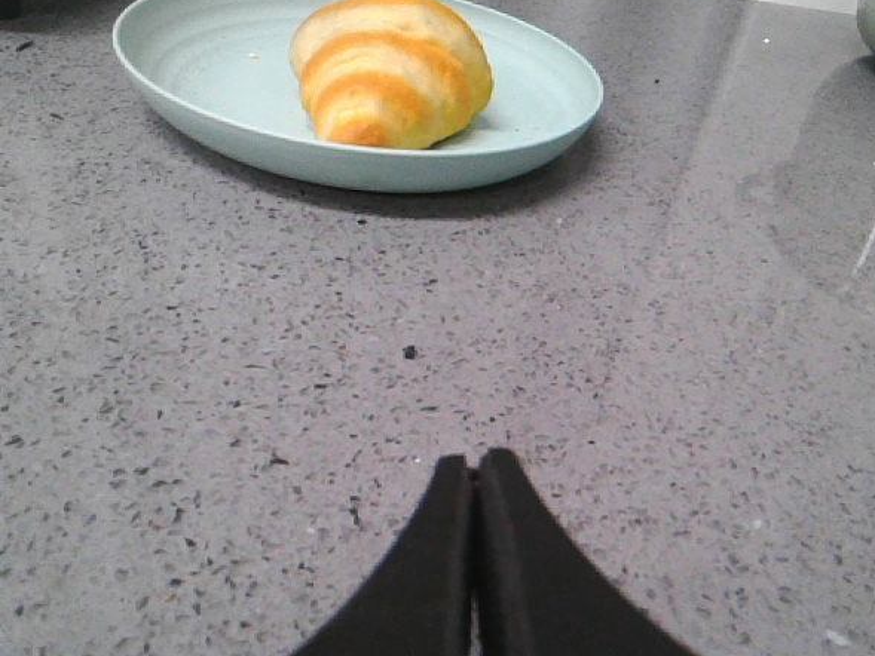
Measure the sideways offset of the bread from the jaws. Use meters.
Left by 0.032 metres
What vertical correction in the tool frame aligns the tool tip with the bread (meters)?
Up by 0.059 metres
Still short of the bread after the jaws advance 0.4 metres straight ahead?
Nope
